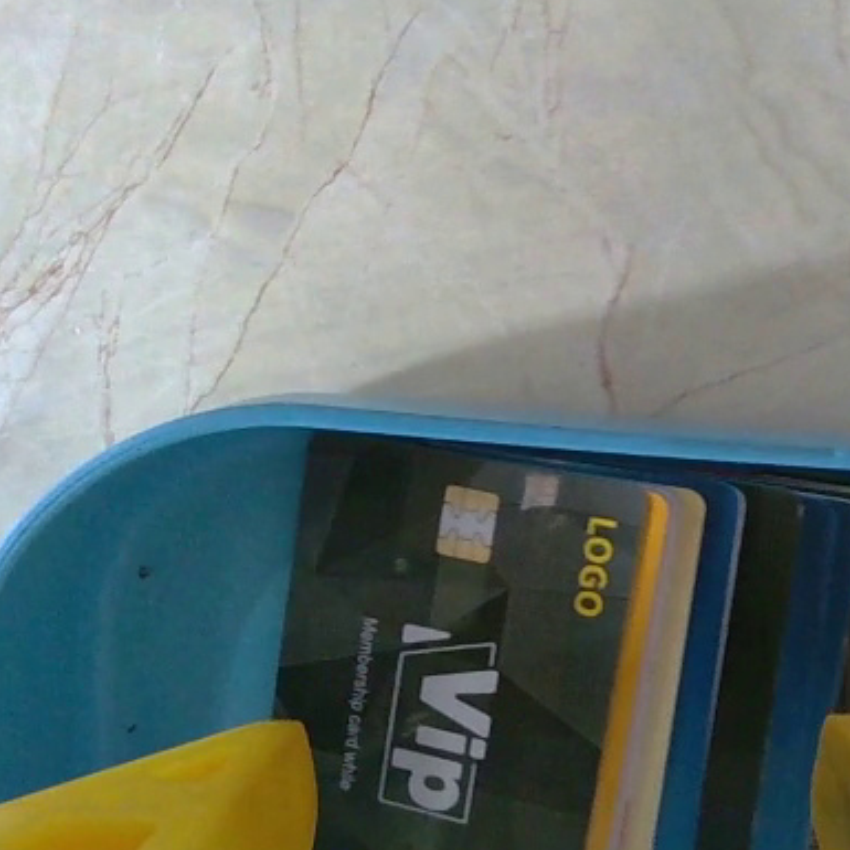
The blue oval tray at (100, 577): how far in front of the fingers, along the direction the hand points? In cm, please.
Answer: Roughly 3.9 centimeters.
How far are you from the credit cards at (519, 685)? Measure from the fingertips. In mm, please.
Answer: The gap is 41 millimeters.
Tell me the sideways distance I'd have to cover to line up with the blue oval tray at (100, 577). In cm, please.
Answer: Close to 6.9 centimeters to the left.
